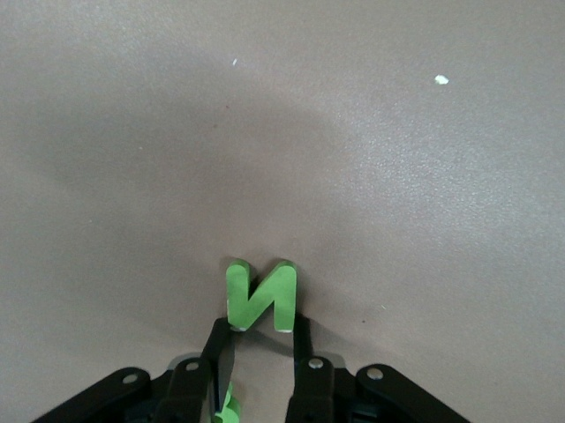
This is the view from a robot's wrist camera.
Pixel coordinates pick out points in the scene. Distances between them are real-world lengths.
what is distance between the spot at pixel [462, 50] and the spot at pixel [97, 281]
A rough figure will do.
It comes to 181 millimetres.
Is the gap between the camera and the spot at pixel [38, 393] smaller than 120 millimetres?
no
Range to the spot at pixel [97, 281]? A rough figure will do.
Looks like 153 millimetres.
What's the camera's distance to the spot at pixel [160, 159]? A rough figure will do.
That's 142 millimetres.
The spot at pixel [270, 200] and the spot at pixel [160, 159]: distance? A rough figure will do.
About 49 millimetres, straight-line.
